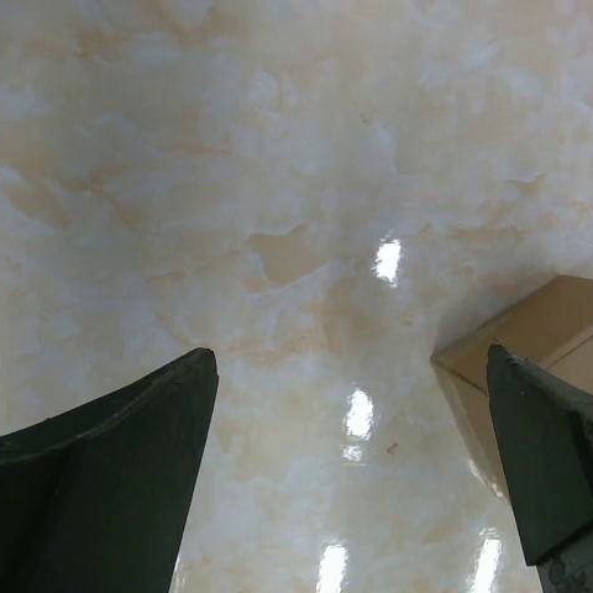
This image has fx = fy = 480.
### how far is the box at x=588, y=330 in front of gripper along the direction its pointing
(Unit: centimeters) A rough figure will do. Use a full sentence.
The approach depth from the fingertips to the box at x=588, y=330 is about 6 cm.

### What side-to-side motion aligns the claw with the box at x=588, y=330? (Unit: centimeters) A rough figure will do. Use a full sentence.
The sideways correction needed to align the end effector with the box at x=588, y=330 is 12 cm to the right.

